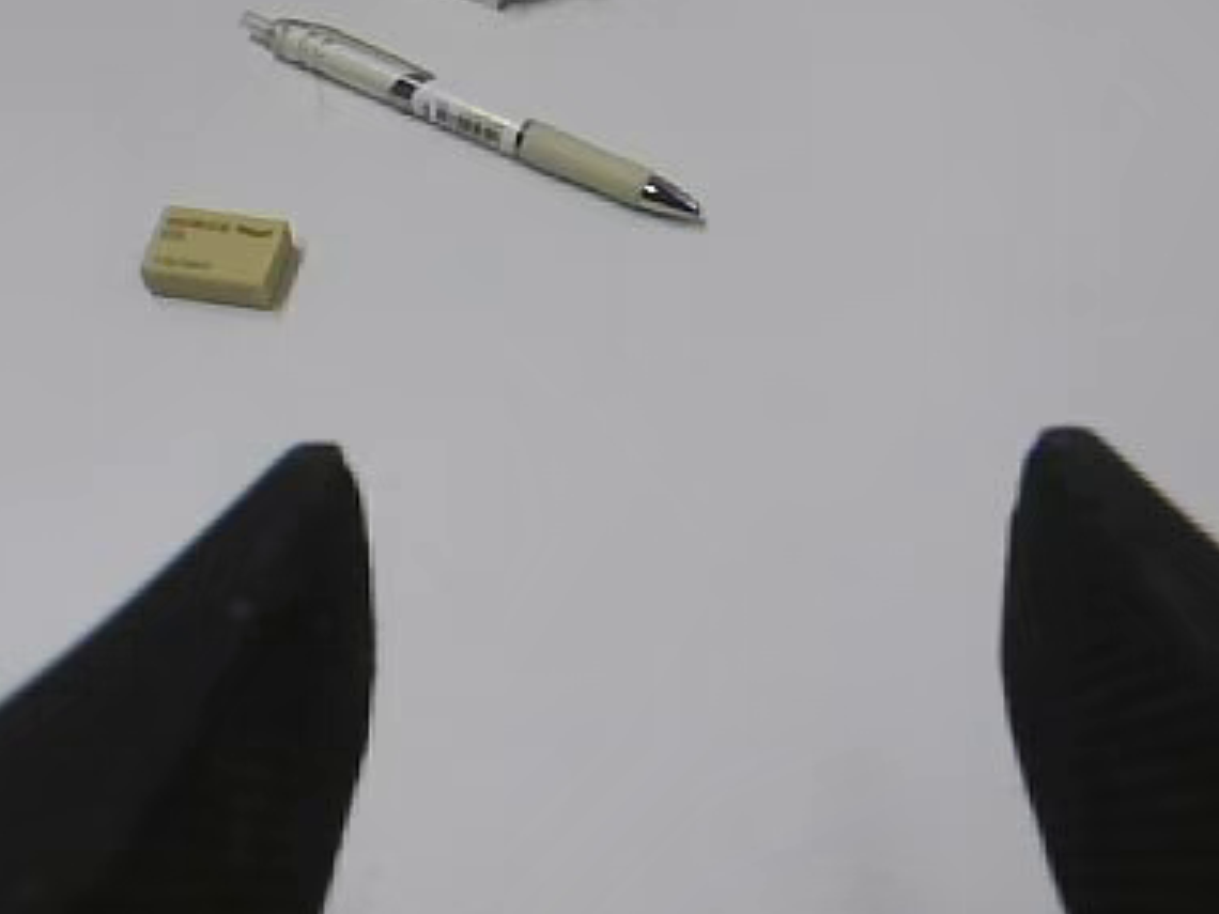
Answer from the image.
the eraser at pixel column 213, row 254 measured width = 22 mm.
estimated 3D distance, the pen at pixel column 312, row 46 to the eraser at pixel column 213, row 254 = 77 mm.
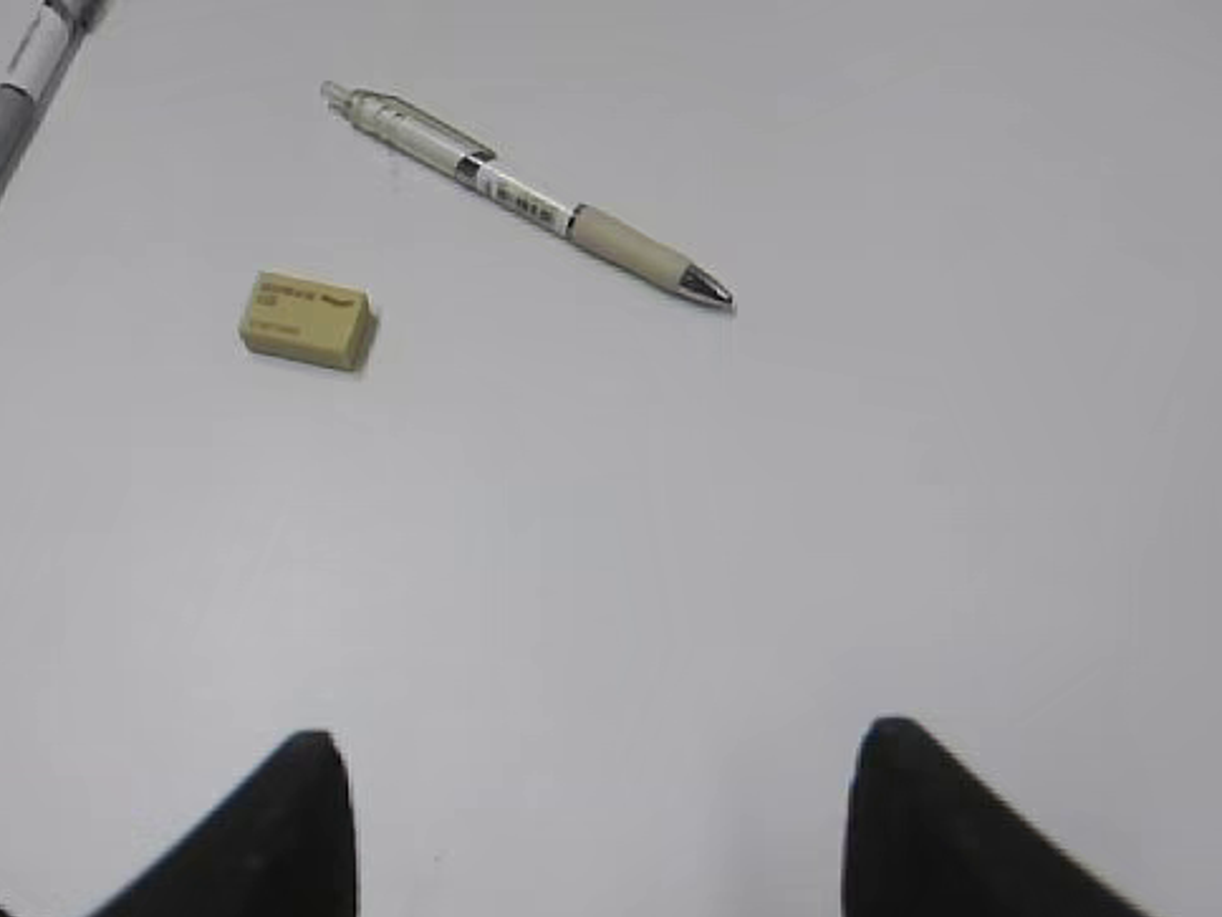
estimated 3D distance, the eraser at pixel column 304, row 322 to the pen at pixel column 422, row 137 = 74 mm.
